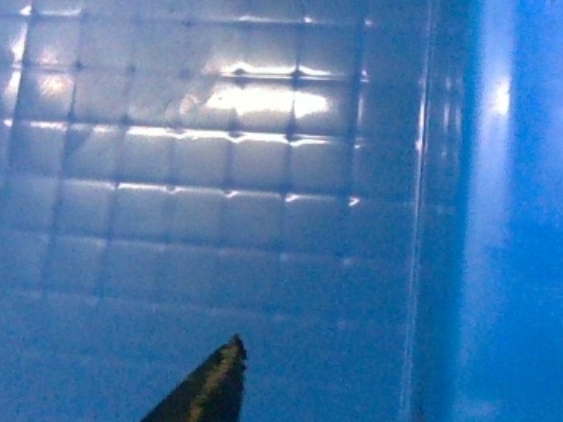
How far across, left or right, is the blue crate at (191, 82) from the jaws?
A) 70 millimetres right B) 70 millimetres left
B)
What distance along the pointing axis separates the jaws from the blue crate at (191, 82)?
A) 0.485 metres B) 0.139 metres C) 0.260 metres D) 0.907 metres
B)
